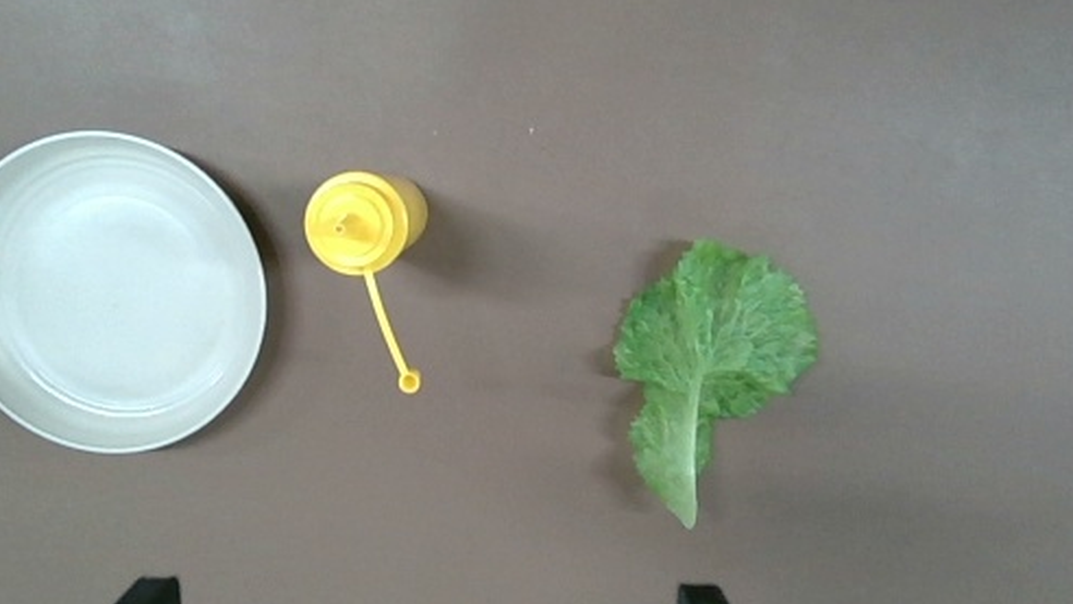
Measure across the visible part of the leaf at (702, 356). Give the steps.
Physical size ≈ 14.2 cm
Edges: (635, 450), (770, 265)
Apparent size = √((770 - 635)² + (450 - 265)²) = 229 px
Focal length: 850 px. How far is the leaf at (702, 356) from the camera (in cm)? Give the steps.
Depth = focal length · physical size / apparent size = 850 · 14.2 / 229 = 52.7 cm
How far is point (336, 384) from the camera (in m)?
0.54
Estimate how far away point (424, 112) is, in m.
0.52
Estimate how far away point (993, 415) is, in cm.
54.3
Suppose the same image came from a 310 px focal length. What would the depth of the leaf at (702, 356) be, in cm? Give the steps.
Depth = focal length · physical size / apparent size = 310 · 14.2 / 229 = 19.2 cm
